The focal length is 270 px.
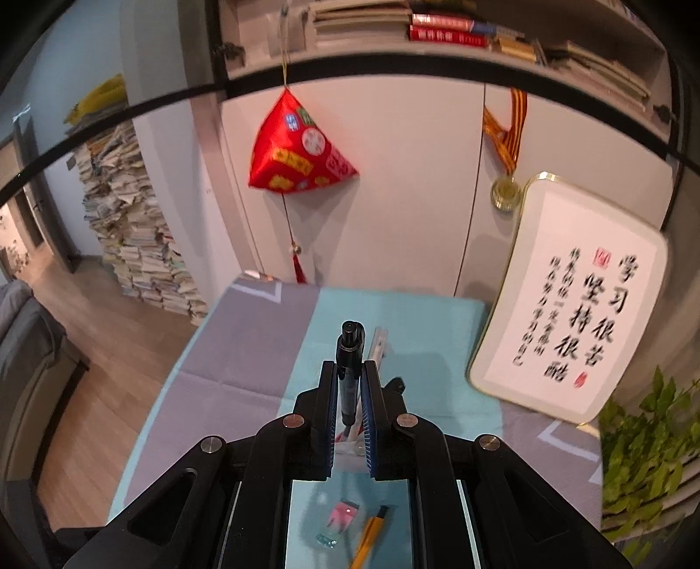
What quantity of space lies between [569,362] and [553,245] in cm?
12.6

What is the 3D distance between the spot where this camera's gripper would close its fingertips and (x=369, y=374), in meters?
0.022

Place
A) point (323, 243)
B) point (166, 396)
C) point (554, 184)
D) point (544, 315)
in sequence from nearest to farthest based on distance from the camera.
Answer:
point (554, 184)
point (544, 315)
point (166, 396)
point (323, 243)

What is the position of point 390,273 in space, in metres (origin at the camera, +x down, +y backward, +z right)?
(-0.059, -0.637, 0.101)

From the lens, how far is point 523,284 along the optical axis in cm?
22.1

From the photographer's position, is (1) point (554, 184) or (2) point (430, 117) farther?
(2) point (430, 117)

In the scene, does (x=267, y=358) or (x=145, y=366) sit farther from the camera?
(x=145, y=366)

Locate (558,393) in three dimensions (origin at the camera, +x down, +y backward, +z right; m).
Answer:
(0.107, -0.220, 0.236)

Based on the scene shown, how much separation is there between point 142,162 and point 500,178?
3.054ft

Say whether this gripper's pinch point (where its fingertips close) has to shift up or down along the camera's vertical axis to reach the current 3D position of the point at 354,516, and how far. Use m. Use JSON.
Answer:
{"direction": "down", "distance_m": 0.162}

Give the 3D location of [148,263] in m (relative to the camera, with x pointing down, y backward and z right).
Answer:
(-0.157, -0.947, -0.886)

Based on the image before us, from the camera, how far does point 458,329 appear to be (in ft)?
1.119

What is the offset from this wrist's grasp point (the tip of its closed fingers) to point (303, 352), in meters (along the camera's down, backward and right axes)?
(0.032, -0.207, -0.057)

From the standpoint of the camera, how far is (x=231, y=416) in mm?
274

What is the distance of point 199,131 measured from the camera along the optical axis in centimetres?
41.4

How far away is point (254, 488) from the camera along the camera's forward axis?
50 mm

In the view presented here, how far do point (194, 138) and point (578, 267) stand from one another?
0.658m

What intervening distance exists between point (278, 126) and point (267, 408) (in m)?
0.413

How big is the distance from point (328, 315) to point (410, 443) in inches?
12.25

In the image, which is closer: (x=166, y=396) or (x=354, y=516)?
(x=354, y=516)

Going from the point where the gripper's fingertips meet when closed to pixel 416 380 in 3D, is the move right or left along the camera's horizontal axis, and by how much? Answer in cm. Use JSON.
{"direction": "right", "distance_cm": 7.8}

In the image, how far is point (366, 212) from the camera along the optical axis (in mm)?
539

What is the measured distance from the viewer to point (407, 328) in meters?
0.351

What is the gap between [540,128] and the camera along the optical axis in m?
0.308

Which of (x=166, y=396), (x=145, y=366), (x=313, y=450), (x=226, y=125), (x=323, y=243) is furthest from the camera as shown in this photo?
(x=145, y=366)

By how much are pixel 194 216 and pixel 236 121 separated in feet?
0.858

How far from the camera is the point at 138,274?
104.0 centimetres
